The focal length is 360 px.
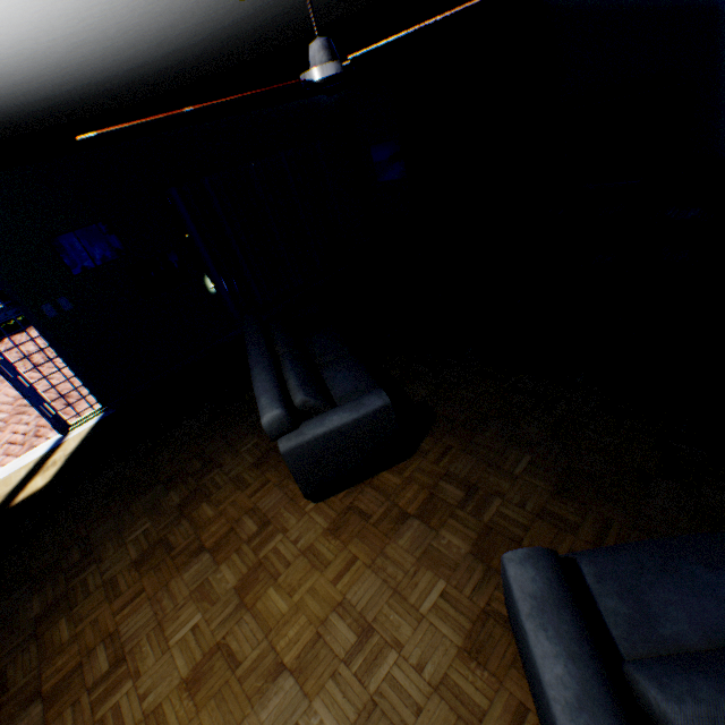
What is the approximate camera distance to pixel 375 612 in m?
2.35

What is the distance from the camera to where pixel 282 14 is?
2.12 meters

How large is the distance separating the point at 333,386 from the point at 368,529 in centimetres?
130

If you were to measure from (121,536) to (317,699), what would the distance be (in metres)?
2.47

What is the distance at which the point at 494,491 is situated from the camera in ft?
9.28

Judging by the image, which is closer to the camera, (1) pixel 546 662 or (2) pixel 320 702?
(1) pixel 546 662

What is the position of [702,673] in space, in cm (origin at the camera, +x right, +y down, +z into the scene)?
(113, 103, 120)

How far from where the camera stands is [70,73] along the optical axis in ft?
6.56

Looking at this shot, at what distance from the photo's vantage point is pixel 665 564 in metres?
1.66

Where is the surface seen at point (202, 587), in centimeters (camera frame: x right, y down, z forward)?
(-124, 174, 280)

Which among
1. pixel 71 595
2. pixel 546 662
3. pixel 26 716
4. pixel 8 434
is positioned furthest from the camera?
pixel 8 434

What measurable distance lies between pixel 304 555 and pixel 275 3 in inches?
138

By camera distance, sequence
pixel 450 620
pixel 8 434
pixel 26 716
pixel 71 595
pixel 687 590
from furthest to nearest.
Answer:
1. pixel 8 434
2. pixel 71 595
3. pixel 26 716
4. pixel 450 620
5. pixel 687 590

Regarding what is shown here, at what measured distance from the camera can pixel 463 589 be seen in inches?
91.4

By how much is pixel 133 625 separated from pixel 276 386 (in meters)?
2.04

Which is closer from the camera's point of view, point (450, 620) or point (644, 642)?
point (644, 642)

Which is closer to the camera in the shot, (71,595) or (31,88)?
(31,88)

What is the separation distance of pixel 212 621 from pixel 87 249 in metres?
4.90

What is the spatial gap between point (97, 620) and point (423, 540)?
259 centimetres

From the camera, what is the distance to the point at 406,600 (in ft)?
7.73

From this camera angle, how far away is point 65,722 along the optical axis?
2295 millimetres

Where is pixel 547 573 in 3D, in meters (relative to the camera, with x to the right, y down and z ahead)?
(0.82, 0.93, 1.60)

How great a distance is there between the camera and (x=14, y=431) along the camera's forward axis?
609 cm
